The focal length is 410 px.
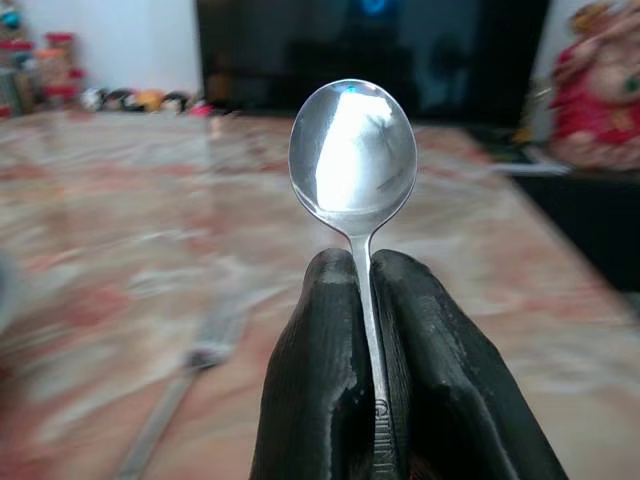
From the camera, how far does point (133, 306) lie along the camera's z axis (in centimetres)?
25.2

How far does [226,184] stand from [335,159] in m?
0.352

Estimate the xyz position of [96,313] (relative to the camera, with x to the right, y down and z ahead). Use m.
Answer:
(-0.136, 0.047, 0.245)

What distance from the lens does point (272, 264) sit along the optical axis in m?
0.299

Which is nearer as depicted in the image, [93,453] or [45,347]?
[93,453]

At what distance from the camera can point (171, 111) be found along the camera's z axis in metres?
1.477

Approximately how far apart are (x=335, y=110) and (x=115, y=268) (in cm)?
23.6

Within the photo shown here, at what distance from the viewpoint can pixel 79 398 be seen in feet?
0.620

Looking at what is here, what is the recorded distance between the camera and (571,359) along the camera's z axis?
0.725 feet

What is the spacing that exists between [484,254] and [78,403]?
11.33 inches

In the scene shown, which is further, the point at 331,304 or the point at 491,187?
the point at 491,187

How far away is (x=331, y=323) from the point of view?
6.6cm

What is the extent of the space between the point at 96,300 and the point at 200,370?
10.2cm

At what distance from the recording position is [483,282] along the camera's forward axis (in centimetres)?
28.6

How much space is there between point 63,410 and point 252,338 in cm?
9.2

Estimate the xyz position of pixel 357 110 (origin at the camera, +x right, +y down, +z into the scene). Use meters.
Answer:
(0.012, -0.039, 0.124)

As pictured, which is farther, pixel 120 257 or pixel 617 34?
pixel 617 34

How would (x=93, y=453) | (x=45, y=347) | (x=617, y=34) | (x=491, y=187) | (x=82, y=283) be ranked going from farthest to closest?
(x=617, y=34), (x=491, y=187), (x=82, y=283), (x=45, y=347), (x=93, y=453)

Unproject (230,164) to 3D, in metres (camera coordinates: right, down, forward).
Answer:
(-0.115, -0.094, 0.524)

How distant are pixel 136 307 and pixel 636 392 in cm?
27.9

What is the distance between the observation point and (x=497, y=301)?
0.876ft

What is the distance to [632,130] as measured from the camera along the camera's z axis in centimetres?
113.4

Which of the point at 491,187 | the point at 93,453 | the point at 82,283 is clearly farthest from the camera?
the point at 491,187
